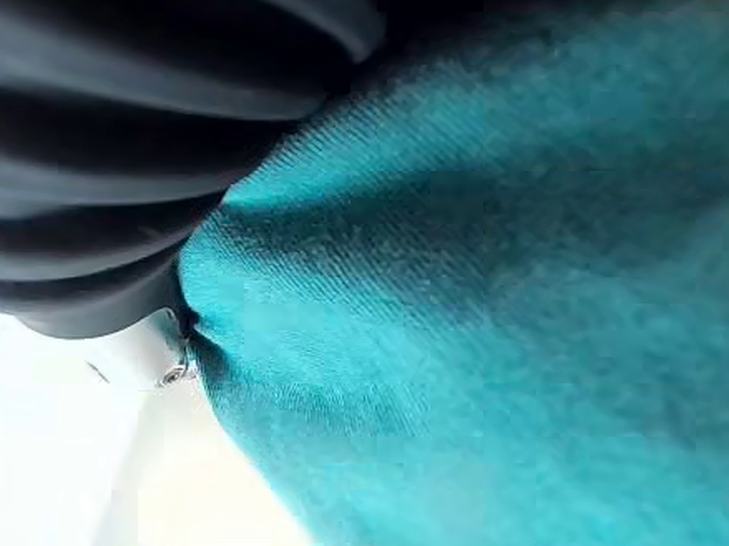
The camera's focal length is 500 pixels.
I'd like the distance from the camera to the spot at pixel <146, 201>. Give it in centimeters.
That's 6.1 centimeters.
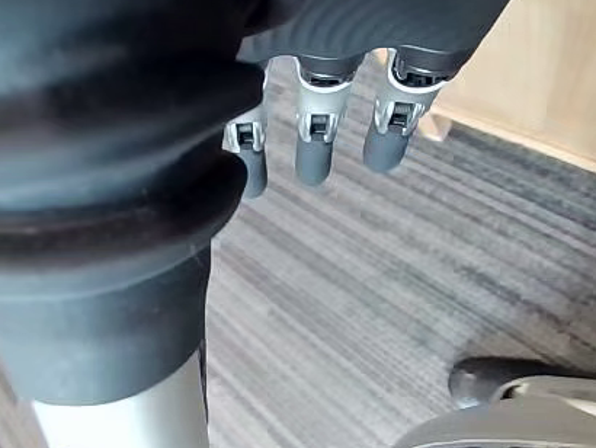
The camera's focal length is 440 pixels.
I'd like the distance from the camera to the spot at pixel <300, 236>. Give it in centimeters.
That's 66.4 centimeters.
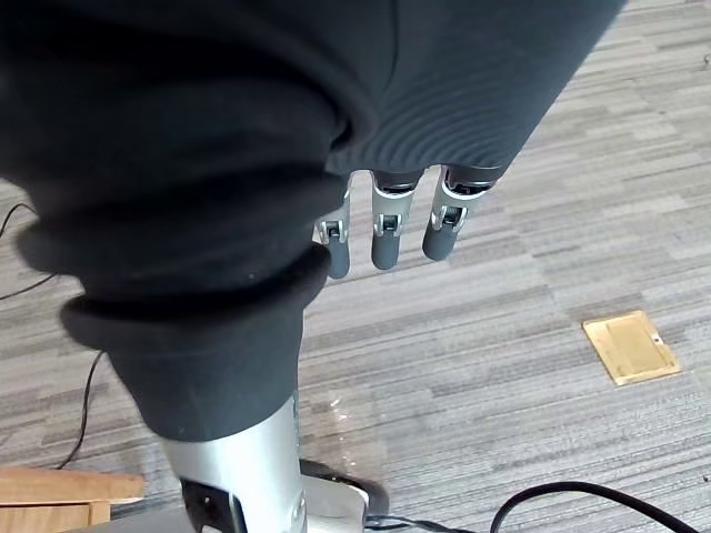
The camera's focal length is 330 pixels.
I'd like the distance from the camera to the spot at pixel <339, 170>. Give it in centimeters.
That's 8.0 centimeters.
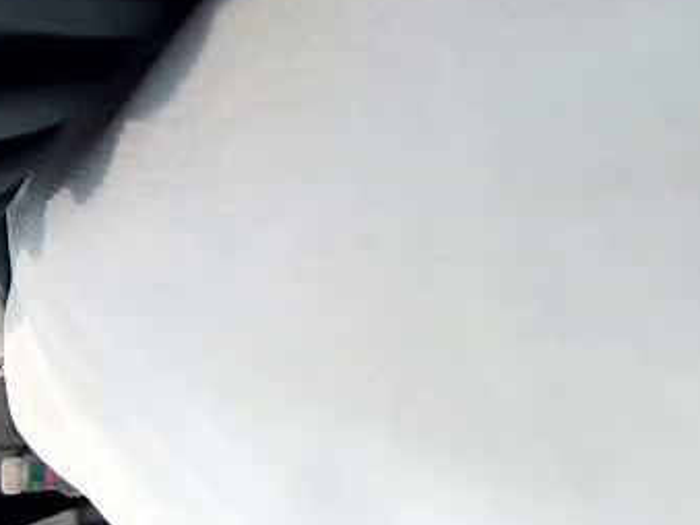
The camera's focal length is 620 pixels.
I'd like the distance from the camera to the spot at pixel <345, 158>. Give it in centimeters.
That's 7.2 centimeters.
